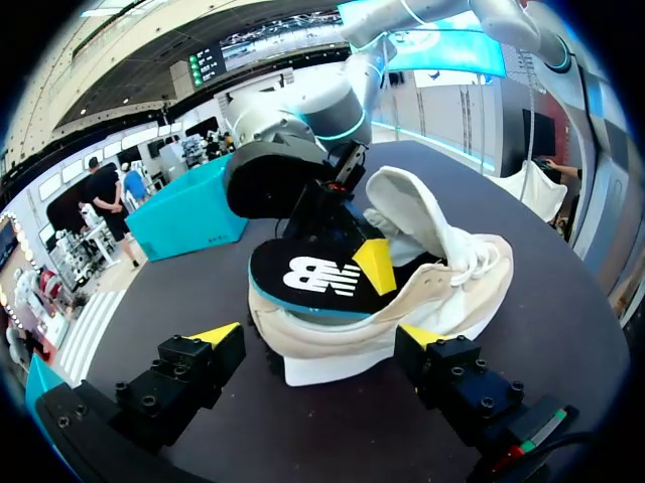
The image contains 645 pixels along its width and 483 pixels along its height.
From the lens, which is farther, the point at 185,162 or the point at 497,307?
the point at 185,162

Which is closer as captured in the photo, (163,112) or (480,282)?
(480,282)

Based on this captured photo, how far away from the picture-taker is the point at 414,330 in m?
0.091

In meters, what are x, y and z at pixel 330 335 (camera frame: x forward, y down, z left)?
(0.131, 0.058, -0.006)

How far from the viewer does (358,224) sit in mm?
161

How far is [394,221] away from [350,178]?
5.4cm

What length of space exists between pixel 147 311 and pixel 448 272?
0.460 m

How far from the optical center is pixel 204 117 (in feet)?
18.823

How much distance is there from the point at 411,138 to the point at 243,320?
5.240 metres

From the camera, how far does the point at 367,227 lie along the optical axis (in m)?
0.160

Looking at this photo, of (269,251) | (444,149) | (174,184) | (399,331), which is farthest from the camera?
(444,149)

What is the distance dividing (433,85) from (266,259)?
15.589 feet

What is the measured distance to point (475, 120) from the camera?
2305 millimetres

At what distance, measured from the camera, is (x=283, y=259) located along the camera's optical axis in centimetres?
13.2

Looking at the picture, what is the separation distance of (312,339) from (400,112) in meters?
6.288

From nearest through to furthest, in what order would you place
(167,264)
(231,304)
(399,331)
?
(399,331) → (231,304) → (167,264)

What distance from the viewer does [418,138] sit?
4.156 meters

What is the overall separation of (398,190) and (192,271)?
0.389m

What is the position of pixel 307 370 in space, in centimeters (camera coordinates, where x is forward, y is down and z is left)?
(16.4, 10.9, 1.1)

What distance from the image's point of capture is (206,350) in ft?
0.211

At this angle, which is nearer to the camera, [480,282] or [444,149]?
[480,282]

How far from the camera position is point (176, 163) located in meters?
5.521

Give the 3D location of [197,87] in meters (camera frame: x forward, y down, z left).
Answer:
(4.924, -5.591, 4.312)
